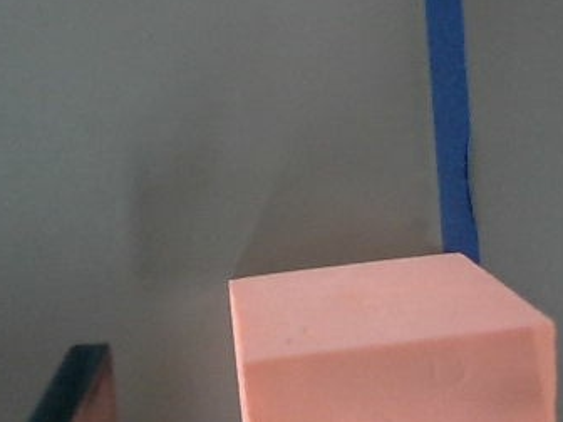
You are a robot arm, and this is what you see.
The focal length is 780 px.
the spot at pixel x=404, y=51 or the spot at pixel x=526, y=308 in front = The spot at pixel x=526, y=308.
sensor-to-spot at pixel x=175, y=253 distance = 20.3 centimetres.
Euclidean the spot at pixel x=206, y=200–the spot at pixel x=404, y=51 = 6.3 centimetres.
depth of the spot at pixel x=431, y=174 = 20.5 centimetres.
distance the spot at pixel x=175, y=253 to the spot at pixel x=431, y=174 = 7.0 centimetres.
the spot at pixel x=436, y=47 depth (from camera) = 19.9 centimetres.
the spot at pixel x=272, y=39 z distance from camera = 19.5 centimetres.
